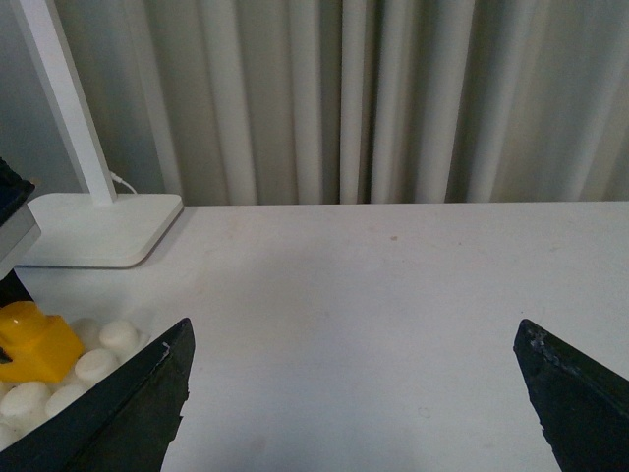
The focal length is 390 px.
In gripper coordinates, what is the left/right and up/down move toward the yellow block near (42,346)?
0.185 m to the left and 0.116 m down
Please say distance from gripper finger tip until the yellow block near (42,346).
0.244 m
